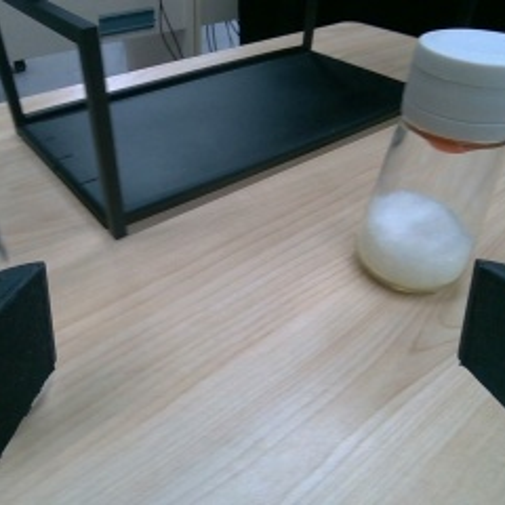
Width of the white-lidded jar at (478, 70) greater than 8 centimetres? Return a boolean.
False
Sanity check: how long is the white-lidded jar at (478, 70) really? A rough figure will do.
Around 14 centimetres
